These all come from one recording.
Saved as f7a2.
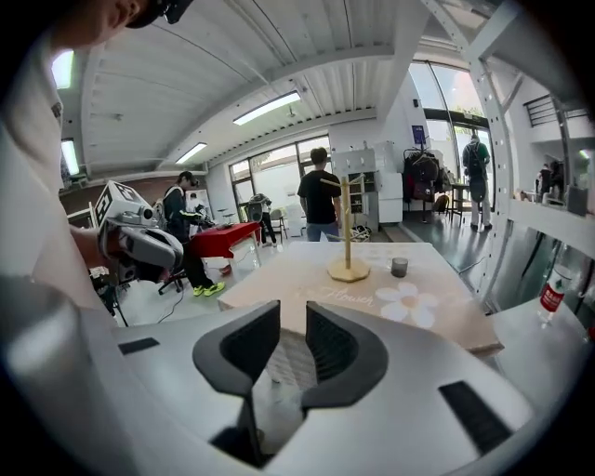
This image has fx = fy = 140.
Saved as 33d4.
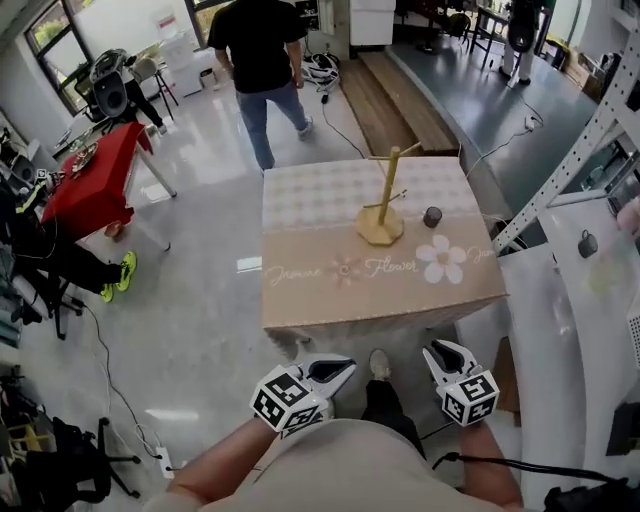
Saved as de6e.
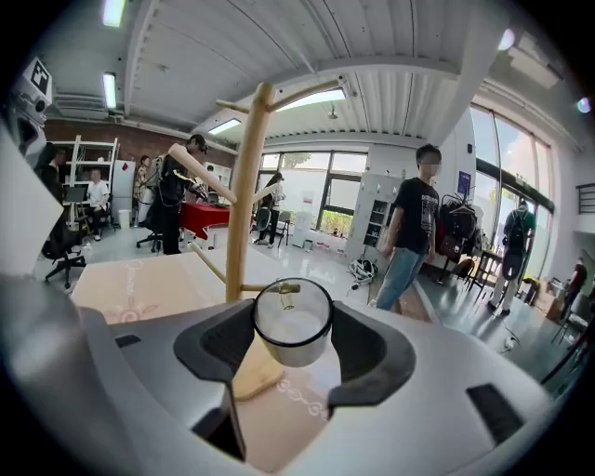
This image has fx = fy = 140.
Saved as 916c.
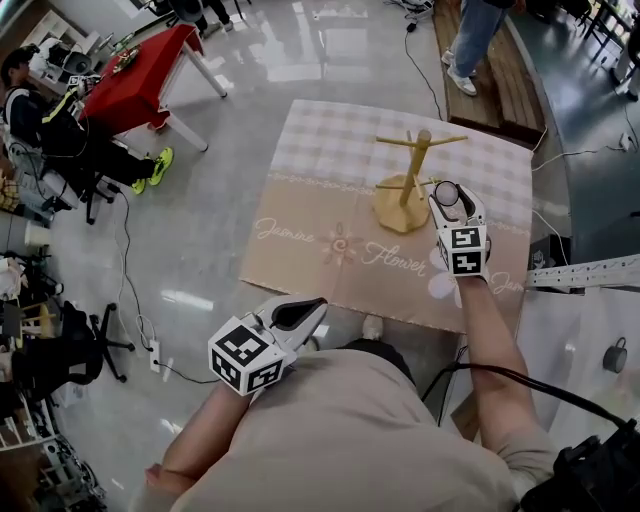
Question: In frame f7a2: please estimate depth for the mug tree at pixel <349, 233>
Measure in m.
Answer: Relative to the camera, the mug tree at pixel <349, 233> sits at a depth of 0.46 m.

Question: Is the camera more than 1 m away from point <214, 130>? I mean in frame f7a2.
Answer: Yes.

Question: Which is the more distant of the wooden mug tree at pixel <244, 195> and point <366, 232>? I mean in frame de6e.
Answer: Between the wooden mug tree at pixel <244, 195> and point <366, 232>, the more distant from the lens is point <366, 232>.

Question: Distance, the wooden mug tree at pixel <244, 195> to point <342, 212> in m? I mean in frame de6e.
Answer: The distance separating the wooden mug tree at pixel <244, 195> and point <342, 212> is roughly 3.51 m.

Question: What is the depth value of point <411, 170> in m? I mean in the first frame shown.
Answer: The distance between the lens and point <411, 170> is 2.25 m.

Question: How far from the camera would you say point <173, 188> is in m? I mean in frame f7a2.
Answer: The camera sees point <173, 188> at a depth of 1.32 m.

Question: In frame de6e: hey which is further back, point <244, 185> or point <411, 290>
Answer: From the camera's viewpoint, the farther of point <244, 185> and point <411, 290> is point <411, 290>.

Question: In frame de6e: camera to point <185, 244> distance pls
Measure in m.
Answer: The distance between the camera and point <185, 244> comes out to 2.13 m.

